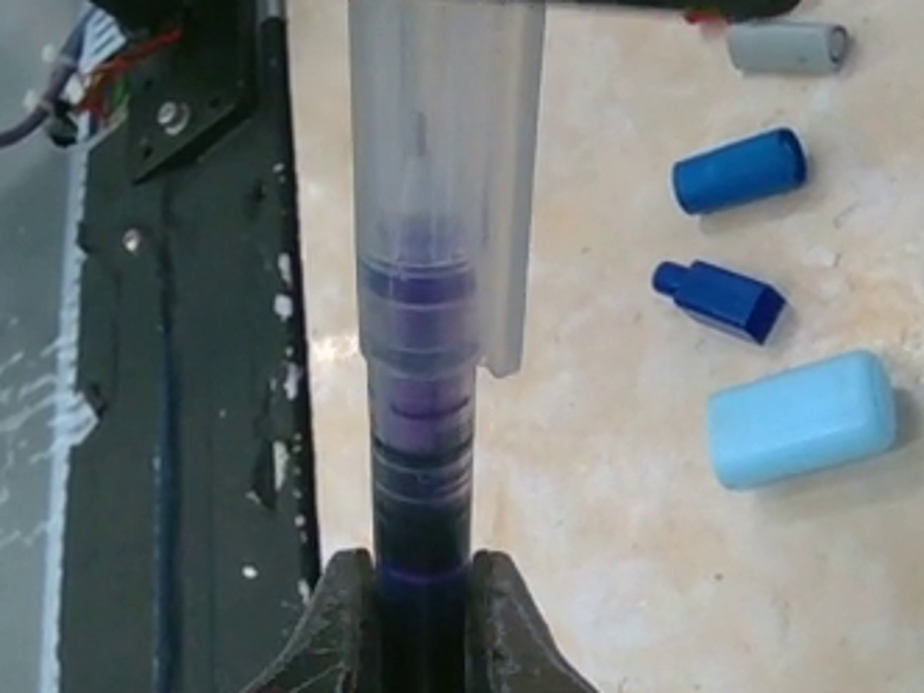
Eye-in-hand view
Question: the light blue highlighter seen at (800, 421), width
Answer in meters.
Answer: Around 0.023 meters

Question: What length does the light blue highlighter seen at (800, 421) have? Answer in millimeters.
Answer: Around 41 millimeters

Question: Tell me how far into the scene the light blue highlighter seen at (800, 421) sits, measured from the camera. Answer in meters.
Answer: Around 0.262 meters

